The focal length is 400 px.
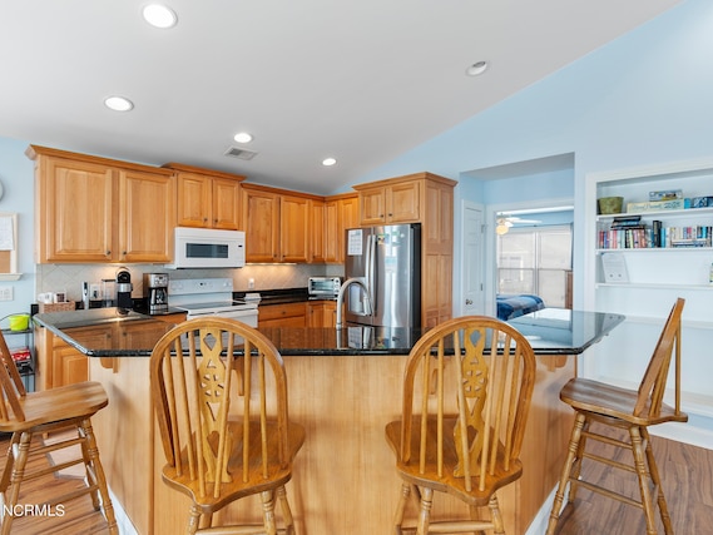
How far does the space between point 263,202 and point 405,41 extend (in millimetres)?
2580

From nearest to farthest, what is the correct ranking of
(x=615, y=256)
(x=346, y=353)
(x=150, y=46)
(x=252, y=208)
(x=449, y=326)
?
1. (x=449, y=326)
2. (x=346, y=353)
3. (x=150, y=46)
4. (x=615, y=256)
5. (x=252, y=208)

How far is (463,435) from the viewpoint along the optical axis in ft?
3.92

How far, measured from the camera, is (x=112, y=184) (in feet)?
11.7

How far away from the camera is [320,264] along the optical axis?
5765 mm

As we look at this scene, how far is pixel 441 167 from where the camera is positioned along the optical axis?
4.44 metres

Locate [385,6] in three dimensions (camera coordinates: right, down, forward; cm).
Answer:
(17, -157, 242)

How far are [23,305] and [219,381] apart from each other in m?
3.20

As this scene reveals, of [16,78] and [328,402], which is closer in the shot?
[328,402]

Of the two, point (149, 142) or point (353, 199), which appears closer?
point (149, 142)

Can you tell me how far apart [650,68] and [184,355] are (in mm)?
3908

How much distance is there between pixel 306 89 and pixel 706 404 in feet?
12.5

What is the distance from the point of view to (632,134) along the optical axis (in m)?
3.29

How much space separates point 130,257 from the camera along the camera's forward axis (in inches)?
145

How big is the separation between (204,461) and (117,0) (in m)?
2.31

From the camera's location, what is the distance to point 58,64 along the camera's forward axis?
8.19 feet

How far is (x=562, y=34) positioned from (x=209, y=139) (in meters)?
3.06

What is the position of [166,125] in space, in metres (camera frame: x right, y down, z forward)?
(-1.62, -1.20, 3.39)

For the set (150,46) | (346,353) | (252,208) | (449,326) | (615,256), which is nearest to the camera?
(449,326)

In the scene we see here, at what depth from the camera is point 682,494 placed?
7.50 ft

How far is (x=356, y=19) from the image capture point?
2.49m

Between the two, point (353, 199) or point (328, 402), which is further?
point (353, 199)

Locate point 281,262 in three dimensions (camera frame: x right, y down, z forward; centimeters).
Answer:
(-94, -6, 498)
